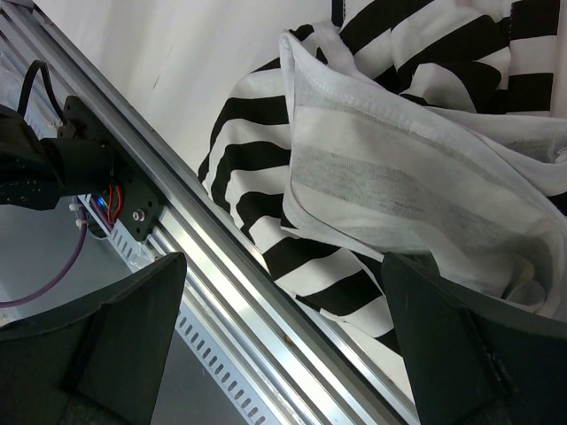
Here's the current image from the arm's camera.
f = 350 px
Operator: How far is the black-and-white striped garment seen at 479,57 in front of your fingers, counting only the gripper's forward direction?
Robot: 9.6 cm
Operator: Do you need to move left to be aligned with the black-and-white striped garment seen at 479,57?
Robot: no
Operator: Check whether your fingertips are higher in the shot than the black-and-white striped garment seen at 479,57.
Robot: no
